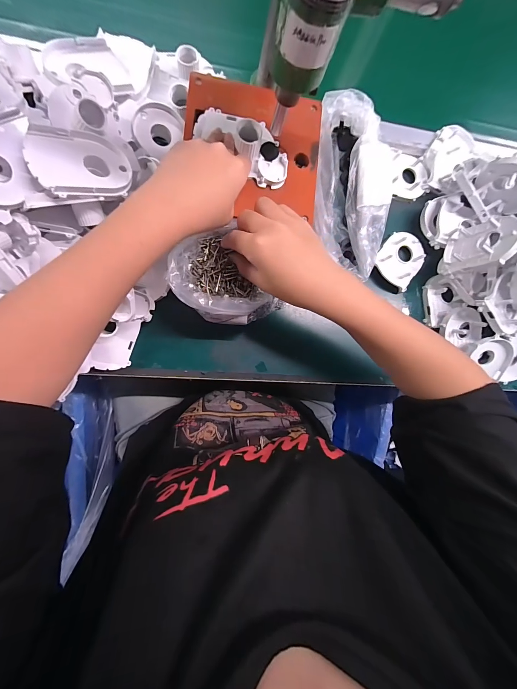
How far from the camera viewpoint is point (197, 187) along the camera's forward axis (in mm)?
224

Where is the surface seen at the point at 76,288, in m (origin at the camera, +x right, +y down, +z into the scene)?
(-0.130, -0.040, 0.199)

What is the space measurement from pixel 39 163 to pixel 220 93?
0.199 m

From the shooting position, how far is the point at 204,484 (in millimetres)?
224

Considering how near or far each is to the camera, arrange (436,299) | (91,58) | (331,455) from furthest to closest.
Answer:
(436,299), (91,58), (331,455)

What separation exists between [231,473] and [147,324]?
0.202m

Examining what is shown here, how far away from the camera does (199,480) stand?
22.8 cm

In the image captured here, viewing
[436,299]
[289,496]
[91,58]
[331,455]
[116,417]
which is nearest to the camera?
[289,496]

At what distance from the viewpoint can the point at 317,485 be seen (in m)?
0.222

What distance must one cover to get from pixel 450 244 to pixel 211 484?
1.405 ft

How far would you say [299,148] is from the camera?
0.316 meters

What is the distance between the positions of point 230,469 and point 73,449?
1.155 feet

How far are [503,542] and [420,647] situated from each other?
9.0 cm

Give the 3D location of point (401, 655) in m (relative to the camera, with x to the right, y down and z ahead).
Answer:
(0.078, 0.170, 0.152)

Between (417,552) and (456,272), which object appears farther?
(456,272)

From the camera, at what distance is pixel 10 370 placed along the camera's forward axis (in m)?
0.181

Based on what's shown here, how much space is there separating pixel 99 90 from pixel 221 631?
472 millimetres

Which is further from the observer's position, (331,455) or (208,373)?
(208,373)

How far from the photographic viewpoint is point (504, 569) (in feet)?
0.574

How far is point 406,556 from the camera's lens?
188 millimetres

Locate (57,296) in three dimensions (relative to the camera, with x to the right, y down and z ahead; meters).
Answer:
(-0.138, -0.033, 0.191)

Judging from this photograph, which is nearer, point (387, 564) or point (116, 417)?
point (387, 564)

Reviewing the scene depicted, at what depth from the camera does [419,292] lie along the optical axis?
416mm
